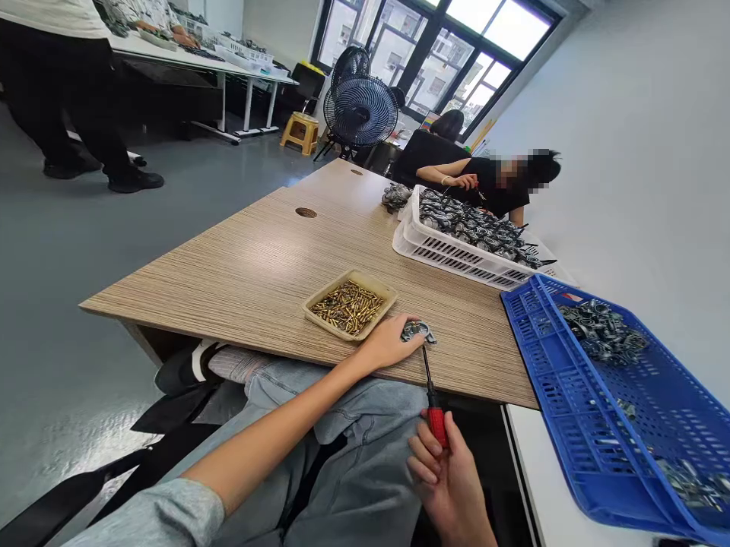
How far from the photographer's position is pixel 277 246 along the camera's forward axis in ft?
1.805

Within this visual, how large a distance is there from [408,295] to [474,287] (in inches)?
10.90

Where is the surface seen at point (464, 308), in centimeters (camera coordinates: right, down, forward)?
(27.0, 12.5, 62.6)

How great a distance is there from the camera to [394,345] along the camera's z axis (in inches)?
14.73

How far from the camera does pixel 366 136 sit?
158.8 cm

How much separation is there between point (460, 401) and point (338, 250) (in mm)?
666

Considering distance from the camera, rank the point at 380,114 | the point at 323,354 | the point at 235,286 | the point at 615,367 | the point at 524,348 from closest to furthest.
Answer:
the point at 323,354
the point at 235,286
the point at 524,348
the point at 615,367
the point at 380,114

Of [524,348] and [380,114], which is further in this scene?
[380,114]

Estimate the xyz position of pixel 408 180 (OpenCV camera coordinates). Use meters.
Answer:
(0.365, -1.004, 1.937)

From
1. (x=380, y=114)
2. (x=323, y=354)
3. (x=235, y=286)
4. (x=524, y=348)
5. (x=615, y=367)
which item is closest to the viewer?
(x=323, y=354)

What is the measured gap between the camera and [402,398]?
40.2 cm

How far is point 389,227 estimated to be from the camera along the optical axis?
0.822 meters

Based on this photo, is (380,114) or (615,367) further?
(380,114)

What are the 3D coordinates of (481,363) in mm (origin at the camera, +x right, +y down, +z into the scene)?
(253, 256, 497)

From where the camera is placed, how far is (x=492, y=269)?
70.0 centimetres

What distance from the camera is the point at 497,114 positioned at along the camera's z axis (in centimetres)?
339.4

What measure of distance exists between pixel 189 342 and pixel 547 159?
1516 millimetres

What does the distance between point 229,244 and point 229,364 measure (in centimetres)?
33.3

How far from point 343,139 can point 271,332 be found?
1736mm

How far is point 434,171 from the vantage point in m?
1.261

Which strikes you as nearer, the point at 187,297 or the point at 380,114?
the point at 187,297

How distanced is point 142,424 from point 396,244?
41.79 inches

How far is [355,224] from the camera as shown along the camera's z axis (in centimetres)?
76.5
